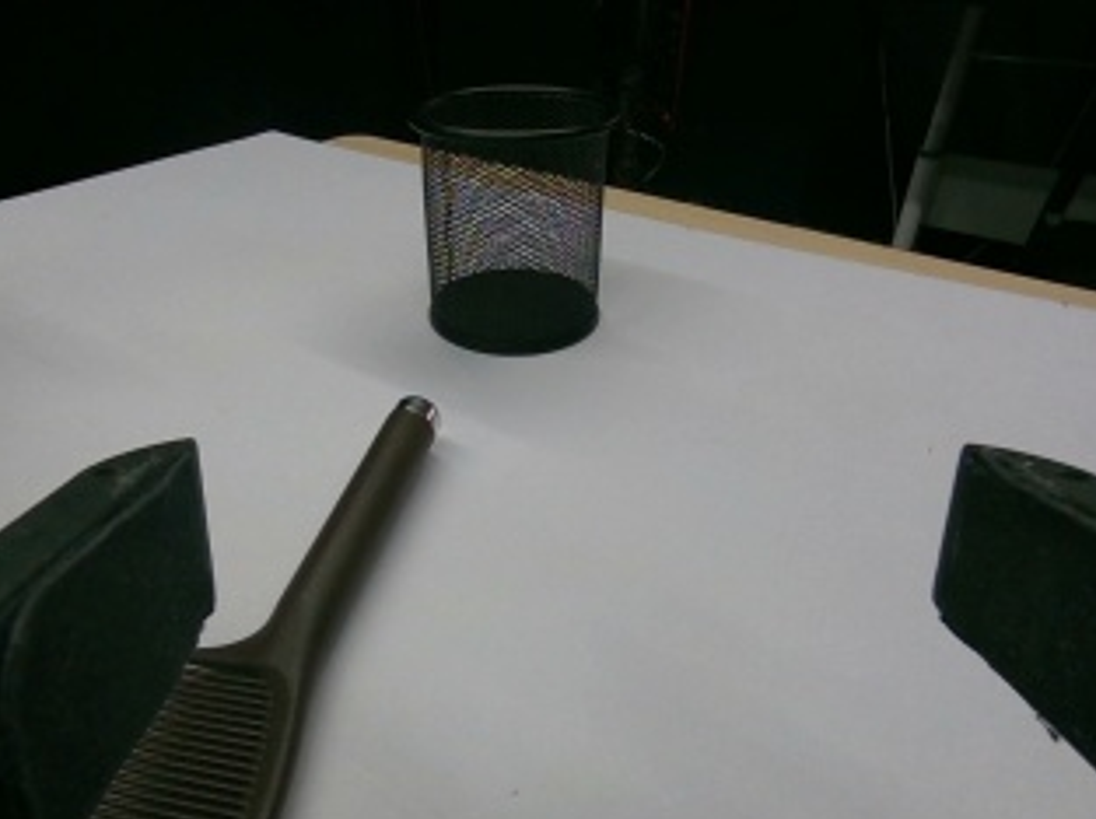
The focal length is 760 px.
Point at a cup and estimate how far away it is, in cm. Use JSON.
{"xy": [512, 138], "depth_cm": 28.8}
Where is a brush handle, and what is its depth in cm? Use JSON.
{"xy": [316, 600], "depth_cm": 20.9}
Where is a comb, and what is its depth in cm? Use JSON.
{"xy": [197, 789], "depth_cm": 16.5}
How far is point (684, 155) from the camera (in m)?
2.00
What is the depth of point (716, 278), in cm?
41.2
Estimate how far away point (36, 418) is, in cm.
30.6
